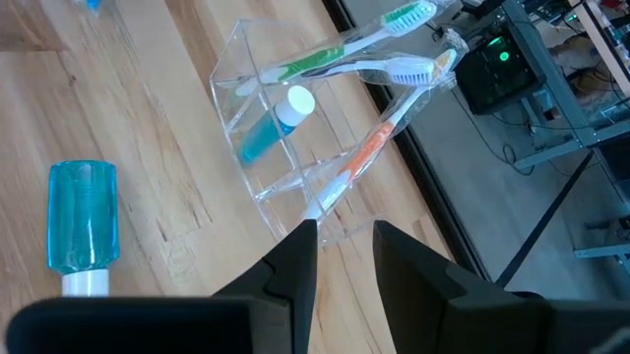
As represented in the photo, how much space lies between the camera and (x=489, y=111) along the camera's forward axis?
2592 millimetres

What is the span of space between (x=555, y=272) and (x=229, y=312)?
307.1 cm

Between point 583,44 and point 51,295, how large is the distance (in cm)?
320.0

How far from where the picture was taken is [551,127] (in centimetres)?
275.7

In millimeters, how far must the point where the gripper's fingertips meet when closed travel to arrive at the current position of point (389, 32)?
160

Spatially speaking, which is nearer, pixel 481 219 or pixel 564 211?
pixel 481 219

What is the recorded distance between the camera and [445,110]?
2.352 m

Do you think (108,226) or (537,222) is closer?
(108,226)

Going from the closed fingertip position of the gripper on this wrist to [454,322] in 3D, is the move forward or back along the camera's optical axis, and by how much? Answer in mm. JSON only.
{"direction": "back", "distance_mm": 54}

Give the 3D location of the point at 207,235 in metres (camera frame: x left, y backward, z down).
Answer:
(0.085, -0.251, 0.045)

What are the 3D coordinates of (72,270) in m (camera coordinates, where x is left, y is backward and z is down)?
(0.141, -0.183, 0.054)

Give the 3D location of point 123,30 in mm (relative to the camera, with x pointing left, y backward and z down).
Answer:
(163, -270, -126)

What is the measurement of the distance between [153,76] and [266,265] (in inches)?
10.25

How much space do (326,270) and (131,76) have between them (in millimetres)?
239

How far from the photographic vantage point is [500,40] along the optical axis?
246.4cm

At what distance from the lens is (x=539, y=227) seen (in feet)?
8.174

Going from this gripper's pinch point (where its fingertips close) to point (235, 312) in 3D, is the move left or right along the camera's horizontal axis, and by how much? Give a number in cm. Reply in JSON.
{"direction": "left", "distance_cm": 1.9}

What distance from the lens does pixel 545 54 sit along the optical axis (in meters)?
2.286

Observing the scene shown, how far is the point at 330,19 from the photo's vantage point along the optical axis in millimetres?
445

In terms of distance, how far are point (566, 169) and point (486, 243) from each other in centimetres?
209.0

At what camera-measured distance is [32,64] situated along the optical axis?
0.734 feet

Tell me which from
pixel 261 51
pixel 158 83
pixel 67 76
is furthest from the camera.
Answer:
pixel 261 51

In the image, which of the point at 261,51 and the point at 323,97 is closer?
the point at 261,51

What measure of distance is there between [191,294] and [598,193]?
4.762 m

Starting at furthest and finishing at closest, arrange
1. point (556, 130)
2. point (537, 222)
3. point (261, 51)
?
point (556, 130), point (537, 222), point (261, 51)

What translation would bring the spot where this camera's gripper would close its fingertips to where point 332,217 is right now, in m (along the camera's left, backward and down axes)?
(-0.007, -0.217, 0.022)

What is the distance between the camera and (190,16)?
314 millimetres
